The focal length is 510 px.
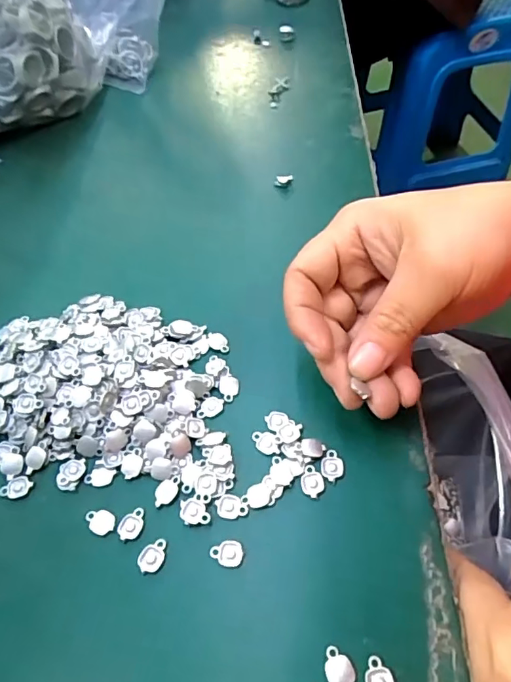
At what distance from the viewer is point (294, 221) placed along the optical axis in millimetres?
332

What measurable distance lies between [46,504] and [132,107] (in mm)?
327

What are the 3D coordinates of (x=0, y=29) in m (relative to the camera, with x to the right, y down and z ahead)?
(-0.177, -0.216, 0.354)

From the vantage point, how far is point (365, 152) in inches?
14.24

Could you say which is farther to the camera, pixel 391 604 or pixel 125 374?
pixel 125 374

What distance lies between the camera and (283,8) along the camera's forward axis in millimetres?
488

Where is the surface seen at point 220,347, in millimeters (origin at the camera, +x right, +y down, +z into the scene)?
(-19, 3, 269)

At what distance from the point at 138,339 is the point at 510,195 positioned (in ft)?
0.62

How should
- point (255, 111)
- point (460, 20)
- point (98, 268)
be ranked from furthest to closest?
point (460, 20)
point (255, 111)
point (98, 268)

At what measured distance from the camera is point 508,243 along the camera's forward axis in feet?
0.70

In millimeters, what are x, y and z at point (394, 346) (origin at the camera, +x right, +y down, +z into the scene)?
(58, 2, 214)

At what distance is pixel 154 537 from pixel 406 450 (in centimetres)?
11.7

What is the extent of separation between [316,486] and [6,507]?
138 mm

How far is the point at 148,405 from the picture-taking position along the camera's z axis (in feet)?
0.79

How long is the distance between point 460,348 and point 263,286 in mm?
118

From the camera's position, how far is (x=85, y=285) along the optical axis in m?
0.31

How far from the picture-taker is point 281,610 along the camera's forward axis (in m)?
0.20

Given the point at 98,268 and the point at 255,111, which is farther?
the point at 255,111

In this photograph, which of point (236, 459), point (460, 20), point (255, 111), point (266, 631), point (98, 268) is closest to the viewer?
point (266, 631)

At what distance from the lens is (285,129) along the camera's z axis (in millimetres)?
384

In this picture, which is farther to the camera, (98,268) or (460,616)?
(98,268)

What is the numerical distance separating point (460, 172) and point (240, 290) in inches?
42.01

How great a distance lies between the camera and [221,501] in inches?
8.72
